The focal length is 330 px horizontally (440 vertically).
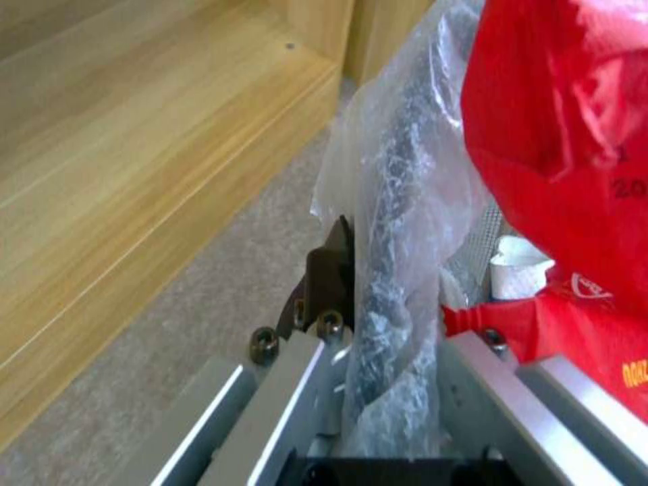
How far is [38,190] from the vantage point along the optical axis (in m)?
0.357

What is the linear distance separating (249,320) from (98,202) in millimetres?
198

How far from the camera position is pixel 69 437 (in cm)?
34.4

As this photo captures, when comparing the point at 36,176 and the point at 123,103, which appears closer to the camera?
the point at 36,176

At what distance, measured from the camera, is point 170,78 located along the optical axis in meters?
0.450

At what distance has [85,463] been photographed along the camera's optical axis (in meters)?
0.337

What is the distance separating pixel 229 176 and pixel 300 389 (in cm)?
37.9

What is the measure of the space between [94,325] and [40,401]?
3.00 inches

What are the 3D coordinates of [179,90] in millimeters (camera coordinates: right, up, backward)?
(-194, 159, -444)

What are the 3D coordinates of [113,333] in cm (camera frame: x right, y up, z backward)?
(-24.5, -7.7, -38.3)

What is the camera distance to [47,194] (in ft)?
1.167

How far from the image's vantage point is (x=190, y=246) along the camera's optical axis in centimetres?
42.7

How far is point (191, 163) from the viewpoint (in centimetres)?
39.9

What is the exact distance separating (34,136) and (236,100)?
0.782ft

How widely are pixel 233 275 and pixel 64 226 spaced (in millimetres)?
189

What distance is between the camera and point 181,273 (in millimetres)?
434

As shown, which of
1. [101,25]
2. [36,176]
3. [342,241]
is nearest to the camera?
[342,241]

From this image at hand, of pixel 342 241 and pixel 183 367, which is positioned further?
pixel 183 367

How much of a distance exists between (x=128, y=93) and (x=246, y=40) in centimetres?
18.0

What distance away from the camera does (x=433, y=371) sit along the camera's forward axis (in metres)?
0.093

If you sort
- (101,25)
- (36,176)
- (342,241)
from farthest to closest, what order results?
1. (101,25)
2. (36,176)
3. (342,241)

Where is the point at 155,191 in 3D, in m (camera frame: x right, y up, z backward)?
(-0.191, 0.047, -0.376)
